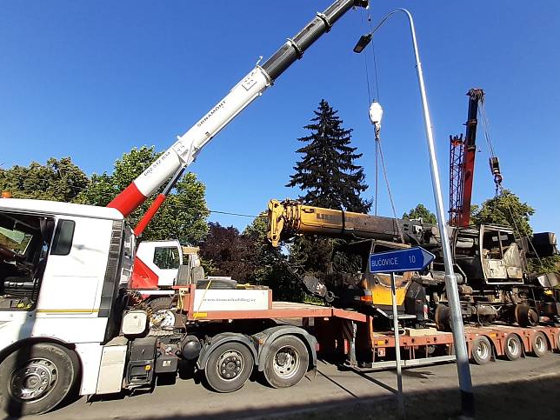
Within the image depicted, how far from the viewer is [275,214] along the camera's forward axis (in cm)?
838

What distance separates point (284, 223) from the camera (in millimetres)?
8431

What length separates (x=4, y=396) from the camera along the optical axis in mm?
5129

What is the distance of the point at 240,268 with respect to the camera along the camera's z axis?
21625 mm

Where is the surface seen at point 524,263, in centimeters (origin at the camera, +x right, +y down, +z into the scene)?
(894, 199, 1164)

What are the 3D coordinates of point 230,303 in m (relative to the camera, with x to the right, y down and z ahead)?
(-1.02, 1.92, 6.72)

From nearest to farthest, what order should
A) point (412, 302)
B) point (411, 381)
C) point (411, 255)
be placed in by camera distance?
1. point (411, 255)
2. point (411, 381)
3. point (412, 302)

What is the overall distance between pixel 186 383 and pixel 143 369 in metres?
1.64

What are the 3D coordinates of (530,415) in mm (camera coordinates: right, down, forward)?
(4268, 3508, 5373)

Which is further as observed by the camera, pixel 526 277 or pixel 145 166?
pixel 145 166

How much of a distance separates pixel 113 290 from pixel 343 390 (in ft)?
15.9

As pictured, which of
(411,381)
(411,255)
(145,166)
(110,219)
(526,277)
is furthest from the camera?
(145,166)

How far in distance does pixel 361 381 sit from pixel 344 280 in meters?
2.92

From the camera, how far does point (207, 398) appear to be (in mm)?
6161

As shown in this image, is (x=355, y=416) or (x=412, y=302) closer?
(x=355, y=416)

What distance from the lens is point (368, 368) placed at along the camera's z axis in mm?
7804

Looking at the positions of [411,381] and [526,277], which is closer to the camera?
[411,381]

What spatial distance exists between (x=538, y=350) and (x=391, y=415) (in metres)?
8.33

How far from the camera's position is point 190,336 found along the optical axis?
661cm

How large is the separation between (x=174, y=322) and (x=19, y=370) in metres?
2.53

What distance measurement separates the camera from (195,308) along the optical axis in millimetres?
6473

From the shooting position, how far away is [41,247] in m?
5.93

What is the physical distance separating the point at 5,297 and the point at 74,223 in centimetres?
155
